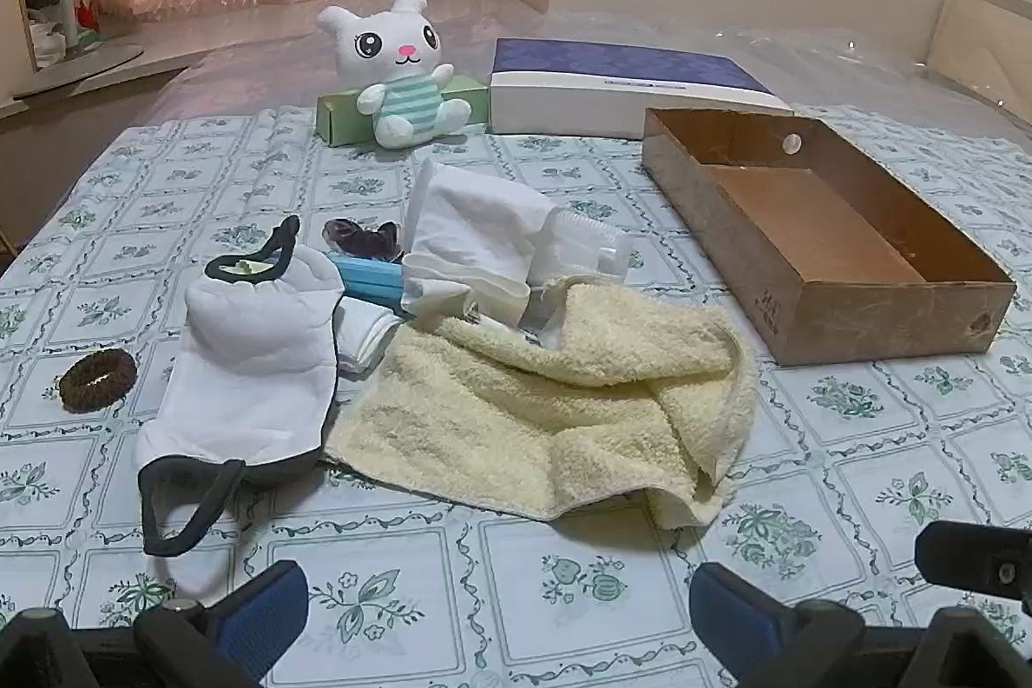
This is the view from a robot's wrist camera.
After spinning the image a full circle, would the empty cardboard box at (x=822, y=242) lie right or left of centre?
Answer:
right
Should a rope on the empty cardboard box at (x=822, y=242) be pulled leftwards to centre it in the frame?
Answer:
yes
